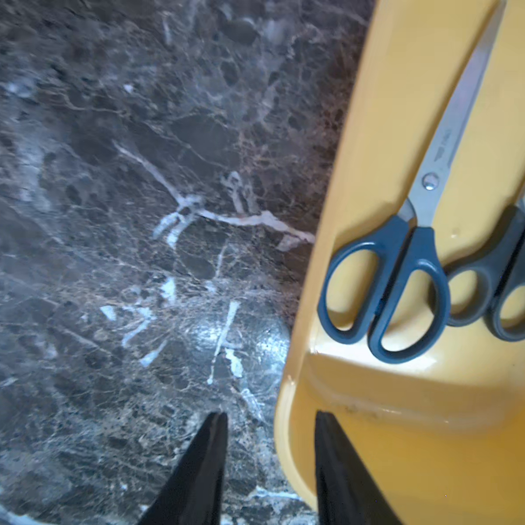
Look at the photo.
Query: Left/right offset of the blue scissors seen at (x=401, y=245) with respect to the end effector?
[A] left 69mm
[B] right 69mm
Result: [B]
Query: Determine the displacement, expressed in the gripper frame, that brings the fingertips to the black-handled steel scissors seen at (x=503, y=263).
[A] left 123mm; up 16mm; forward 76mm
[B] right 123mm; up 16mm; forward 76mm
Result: [B]
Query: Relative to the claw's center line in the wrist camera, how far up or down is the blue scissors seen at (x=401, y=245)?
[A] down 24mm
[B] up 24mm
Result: [B]
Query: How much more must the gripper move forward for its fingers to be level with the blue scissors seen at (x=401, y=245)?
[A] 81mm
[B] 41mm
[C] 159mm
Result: [A]
